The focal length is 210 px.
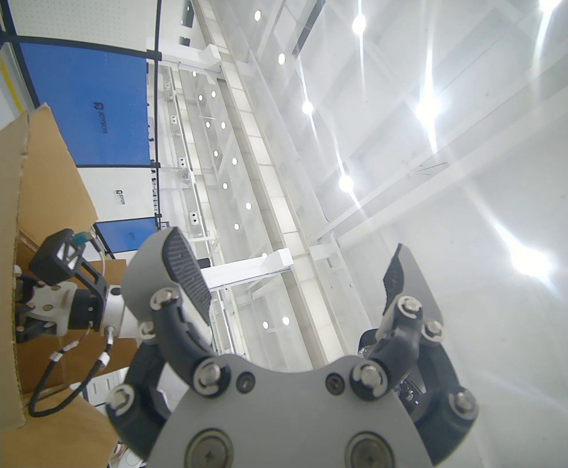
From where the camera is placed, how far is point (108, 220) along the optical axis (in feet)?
11.260

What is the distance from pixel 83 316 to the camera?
0.886ft

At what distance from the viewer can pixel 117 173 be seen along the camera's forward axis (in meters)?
2.669

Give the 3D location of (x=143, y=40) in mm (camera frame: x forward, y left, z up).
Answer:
(1632, 1229, 1622)

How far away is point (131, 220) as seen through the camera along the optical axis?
3589 millimetres

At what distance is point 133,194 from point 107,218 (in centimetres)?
79.3

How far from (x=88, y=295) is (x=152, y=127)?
2.776 metres

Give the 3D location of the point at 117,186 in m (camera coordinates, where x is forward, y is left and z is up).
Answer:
(2.856, 2.409, 0.665)

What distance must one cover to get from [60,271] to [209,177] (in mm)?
9036

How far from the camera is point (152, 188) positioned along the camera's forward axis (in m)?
3.088

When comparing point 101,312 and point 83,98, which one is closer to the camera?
point 101,312

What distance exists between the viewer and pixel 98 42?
1520mm

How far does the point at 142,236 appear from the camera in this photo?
412.7cm

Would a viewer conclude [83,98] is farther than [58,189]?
Yes

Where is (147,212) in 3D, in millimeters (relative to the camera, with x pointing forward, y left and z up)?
(3542, 2428, 374)

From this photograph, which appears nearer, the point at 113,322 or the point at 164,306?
the point at 164,306

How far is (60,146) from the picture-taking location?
0.899ft

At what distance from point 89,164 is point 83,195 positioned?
2.998 metres

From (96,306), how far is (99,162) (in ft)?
10.259

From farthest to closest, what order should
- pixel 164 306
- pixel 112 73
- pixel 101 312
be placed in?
pixel 112 73
pixel 101 312
pixel 164 306

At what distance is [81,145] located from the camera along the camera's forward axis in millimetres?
2178

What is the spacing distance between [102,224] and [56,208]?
13.820 feet

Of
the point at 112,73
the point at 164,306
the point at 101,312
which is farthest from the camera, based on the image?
the point at 112,73
